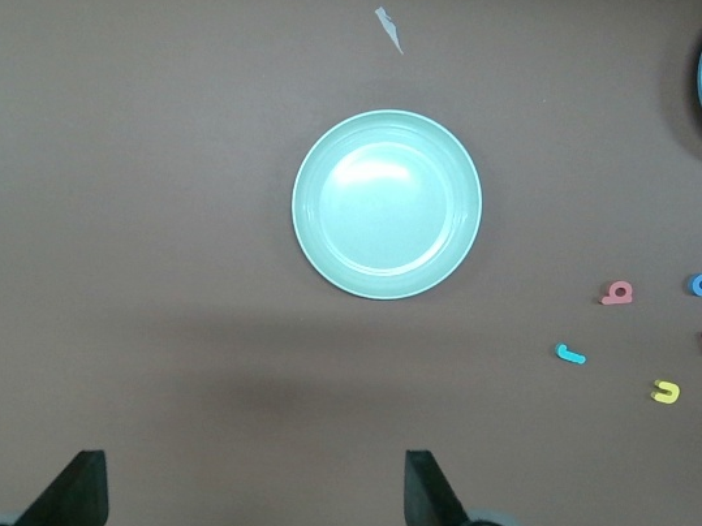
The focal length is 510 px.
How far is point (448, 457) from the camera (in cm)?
57.9
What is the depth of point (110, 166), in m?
0.560
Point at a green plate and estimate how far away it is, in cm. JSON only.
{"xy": [387, 193], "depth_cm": 54.3}
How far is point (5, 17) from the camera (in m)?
0.548
